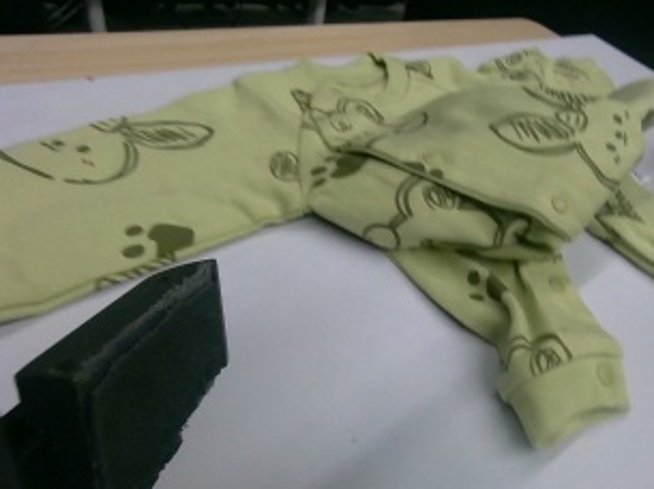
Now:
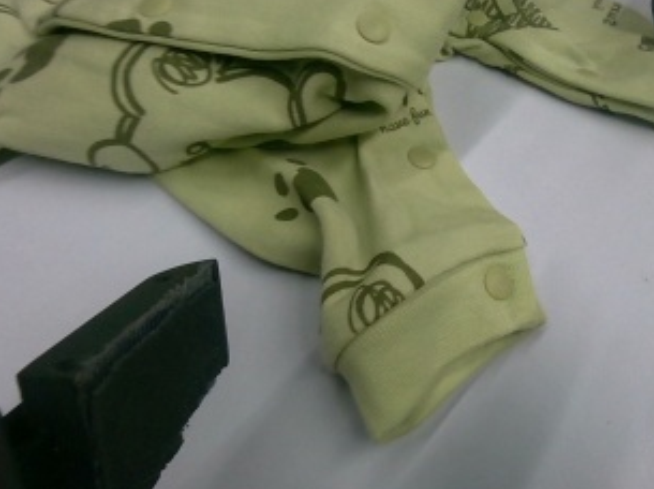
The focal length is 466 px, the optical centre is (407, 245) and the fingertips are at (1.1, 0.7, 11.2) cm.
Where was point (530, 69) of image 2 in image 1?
[623, 244]
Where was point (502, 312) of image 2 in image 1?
[606, 392]
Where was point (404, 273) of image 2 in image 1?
[562, 348]
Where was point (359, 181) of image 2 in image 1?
[522, 288]
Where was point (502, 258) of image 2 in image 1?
[609, 359]
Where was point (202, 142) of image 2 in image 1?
[431, 240]
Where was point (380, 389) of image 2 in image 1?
[543, 411]
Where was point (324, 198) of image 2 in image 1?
[510, 293]
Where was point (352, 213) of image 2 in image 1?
[520, 307]
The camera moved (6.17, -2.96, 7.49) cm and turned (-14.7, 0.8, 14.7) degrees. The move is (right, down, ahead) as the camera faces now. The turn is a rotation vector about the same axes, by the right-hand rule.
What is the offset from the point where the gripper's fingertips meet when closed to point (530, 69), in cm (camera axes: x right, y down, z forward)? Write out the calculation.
Match in image 1: (623, 244)
Lens distortion: small
Corrected for the turn = (623, 244) rotated by (14.7, -0.8, -14.7) degrees = (602, 66)
Disparity in x = 602 - 530 = 72 px
Pixels from centre = 602 - 407 = 195 px
Depth = (focal length * move right - pixels from centre * move ahead) / disparity = (466 * 6.17 - 195 * 7.49) / 72 = (2875.22 - 1460.55) / 72 = 1414.67 / 72 = 19.6 cm
Right of the camera = (x - centre x) * depth / focal length = (530 - 407) * 19.6 / 466 = 5.2 cm
Down from the camera = (y - centre y) * depth / focal length = (69 - 245) * 19.6 / 466 = -7.4 cm
From the fingertips = (right, down, depth) - fingertips = (5.2, -7.4, 19.6) - (1.1, 0.7, 11.2) = (4.1, -8.1, 8.4) cm
Is that point where the fingertips would close? no
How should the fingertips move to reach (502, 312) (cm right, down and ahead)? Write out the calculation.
Match in image 1: (606, 392)
Lens distortion: small
Corrected for the turn = (606, 392) rotated by (14.7, -0.8, -14.7) degrees = (607, 217)
Disparity in x = 607 - 502 = 105 px
Pixels from centre = 607 - 407 = 200 px
Depth = (focal length * move right - pixels from centre * move ahead) / disparity = (466 * 6.17 - 200 * 7.49) / 105 = (2875.22 - 1498) / 105 = 1377.22 / 105 = 13.1 cm
Right of the camera = (x - centre x) * depth / focal length = (502 - 407) * 13.1 / 466 = 2.7 cm
Down from the camera = (y - centre y) * depth / focal length = (312 - 245) * 13.1 / 466 = 1.9 cm
From the fingertips = (right, down, depth) - fingertips = (2.7, 1.9, 13.1) - (1.1, 0.7, 11.2) = (1.6, 1.2, 1.9) cm
Is that point where the fingertips would close? maybe
